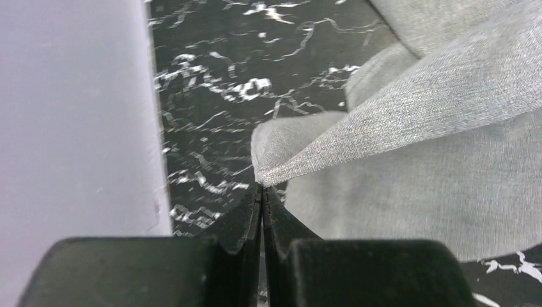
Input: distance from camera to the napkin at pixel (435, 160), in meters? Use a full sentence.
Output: From the viewpoint of this photo, the napkin at pixel (435, 160) is 0.250 meters away.
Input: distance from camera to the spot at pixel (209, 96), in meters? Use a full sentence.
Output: From the viewpoint of this photo, the spot at pixel (209, 96) is 0.380 meters away.
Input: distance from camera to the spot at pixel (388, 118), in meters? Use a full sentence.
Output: From the viewpoint of this photo, the spot at pixel (388, 118) is 0.147 meters away.
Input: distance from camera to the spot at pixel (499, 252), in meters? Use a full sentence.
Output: From the viewpoint of this photo, the spot at pixel (499, 252) is 0.238 meters away.
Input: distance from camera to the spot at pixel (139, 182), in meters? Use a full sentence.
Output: From the viewpoint of this photo, the spot at pixel (139, 182) is 0.443 meters away.
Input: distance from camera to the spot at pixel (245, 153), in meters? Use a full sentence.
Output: From the viewpoint of this photo, the spot at pixel (245, 153) is 0.367 meters away.
